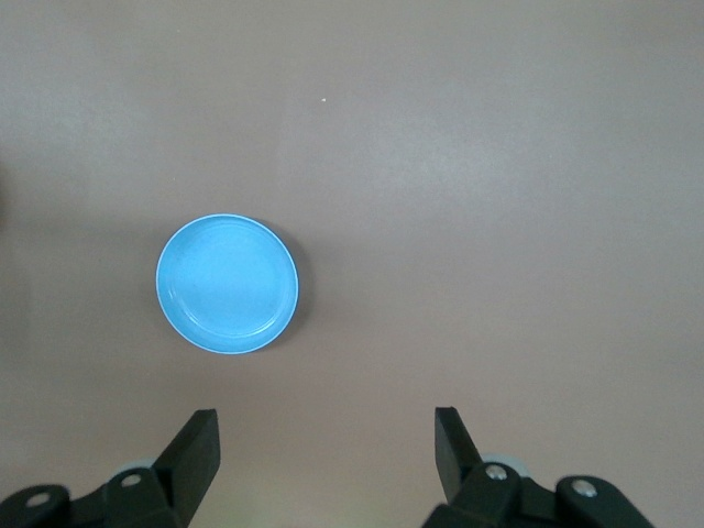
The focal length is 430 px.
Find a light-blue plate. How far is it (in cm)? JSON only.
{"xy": [226, 272], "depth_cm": 59.5}
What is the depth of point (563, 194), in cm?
57.4
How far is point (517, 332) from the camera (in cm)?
60.6
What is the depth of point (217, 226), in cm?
58.1
